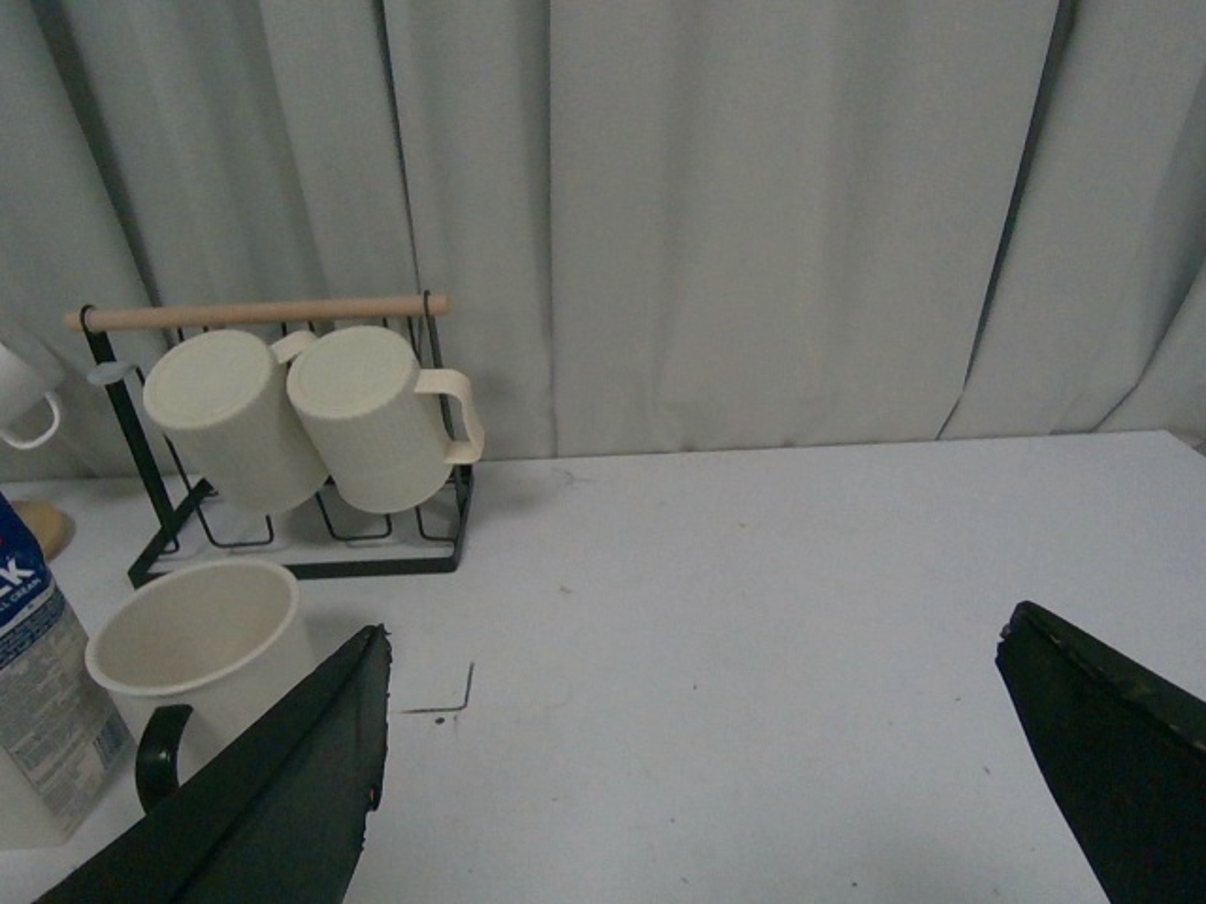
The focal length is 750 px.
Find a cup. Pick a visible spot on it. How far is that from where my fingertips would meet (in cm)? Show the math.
Where the fingertips would meet: pixel (662, 629), depth ≈ 10.0 cm
Cup: pixel (362, 396), depth ≈ 42.5 cm
Forward = object depth − fingertip depth = 42.5 − 10.0 = 32.5 cm
Right of the fingertips ≈ -14.4 cm
Down from the fingertips ≈ -5.9 cm
Total distance = √(forward² + right² + down²) = √(32.5² + (-14.4)² + (-5.9)²) = 36.0 cm
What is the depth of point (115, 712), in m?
0.385
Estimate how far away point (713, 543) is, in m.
0.548
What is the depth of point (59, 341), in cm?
55.1
